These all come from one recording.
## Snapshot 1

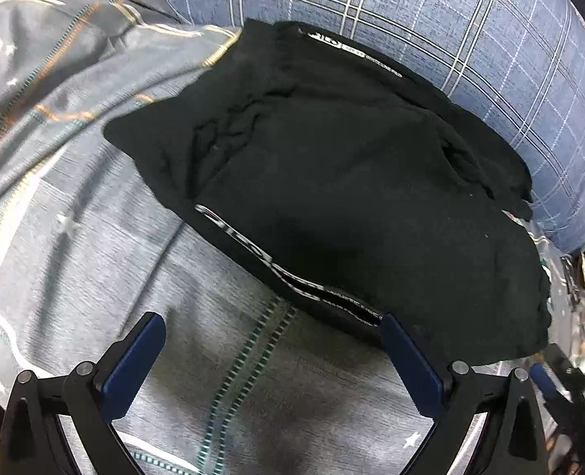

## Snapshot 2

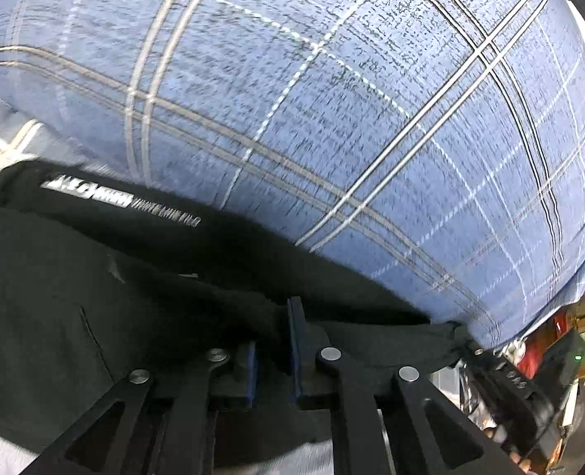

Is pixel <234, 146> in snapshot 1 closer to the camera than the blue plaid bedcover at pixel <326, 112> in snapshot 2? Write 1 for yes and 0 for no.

0

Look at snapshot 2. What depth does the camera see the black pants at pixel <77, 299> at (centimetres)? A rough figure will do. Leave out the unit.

10

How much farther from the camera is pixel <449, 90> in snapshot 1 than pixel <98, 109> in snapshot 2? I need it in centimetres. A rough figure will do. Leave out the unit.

14

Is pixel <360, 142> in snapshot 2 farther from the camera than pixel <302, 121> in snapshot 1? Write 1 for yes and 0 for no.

0

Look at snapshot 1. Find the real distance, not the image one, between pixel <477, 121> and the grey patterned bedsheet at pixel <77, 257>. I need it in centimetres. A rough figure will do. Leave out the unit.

48

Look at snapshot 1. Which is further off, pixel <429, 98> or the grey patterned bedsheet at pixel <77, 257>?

pixel <429, 98>

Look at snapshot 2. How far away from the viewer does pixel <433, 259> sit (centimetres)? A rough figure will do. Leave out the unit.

22

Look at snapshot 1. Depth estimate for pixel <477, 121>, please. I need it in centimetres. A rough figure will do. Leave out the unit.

27

